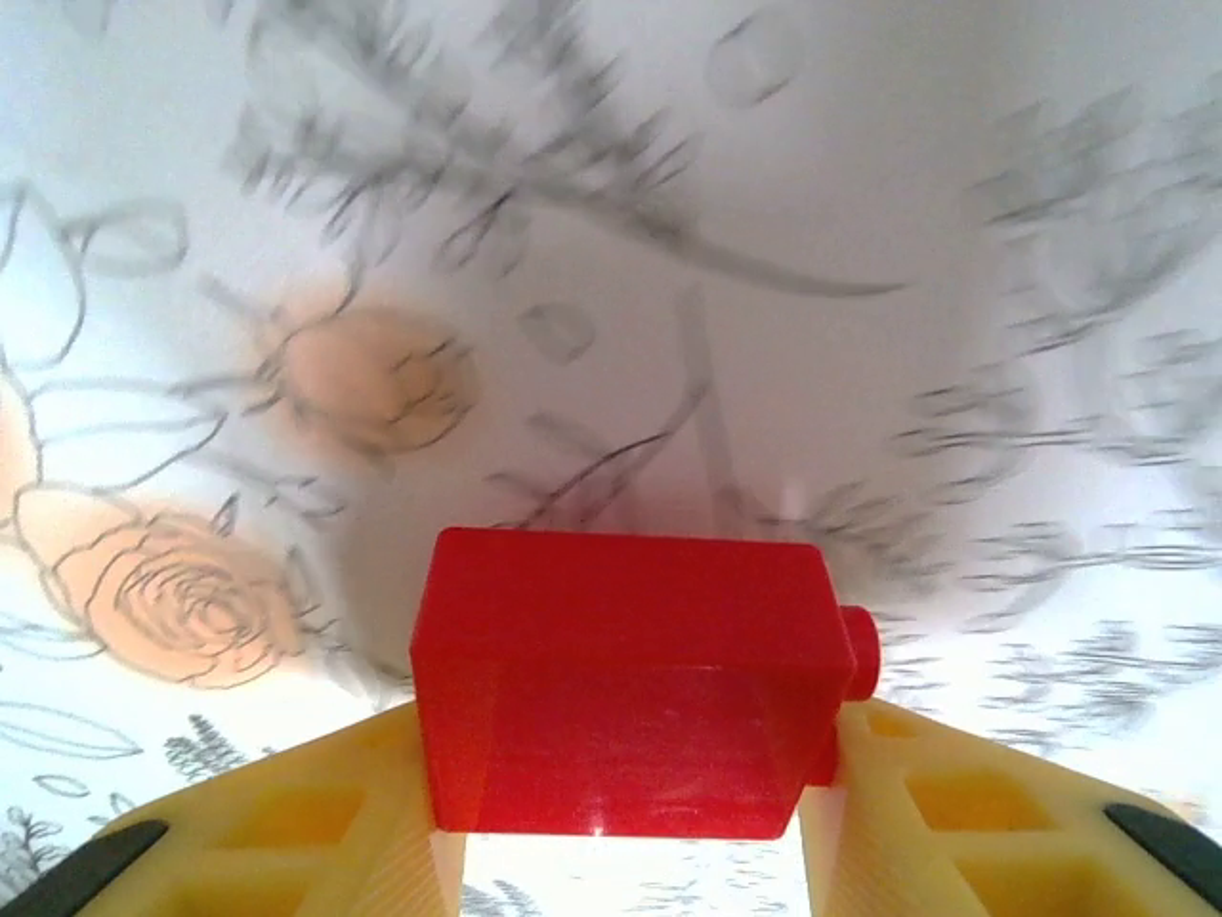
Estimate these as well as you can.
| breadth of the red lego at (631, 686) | 0.048 m. |
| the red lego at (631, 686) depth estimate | 0.068 m. |
